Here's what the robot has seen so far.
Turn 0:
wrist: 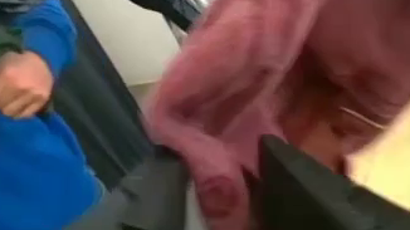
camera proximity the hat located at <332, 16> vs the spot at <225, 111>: The spot at <225, 111>.
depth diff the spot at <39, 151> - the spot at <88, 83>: -153.8 centimeters.
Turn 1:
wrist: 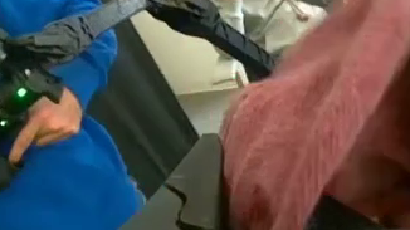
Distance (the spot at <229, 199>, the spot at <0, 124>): 54.5 centimeters.
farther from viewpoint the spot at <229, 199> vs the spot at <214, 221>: The spot at <229, 199>.
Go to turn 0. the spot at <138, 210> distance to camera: 6.6 centimeters.
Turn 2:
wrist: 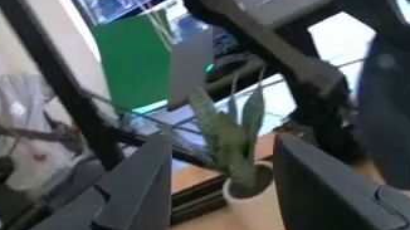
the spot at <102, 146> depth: 72.1 centimeters.
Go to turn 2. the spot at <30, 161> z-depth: 155.4 centimeters.
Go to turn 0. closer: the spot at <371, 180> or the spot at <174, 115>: The spot at <174, 115>.
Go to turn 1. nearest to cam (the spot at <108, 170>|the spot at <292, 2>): The spot at <108, 170>.
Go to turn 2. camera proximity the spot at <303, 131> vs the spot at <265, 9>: The spot at <303, 131>.
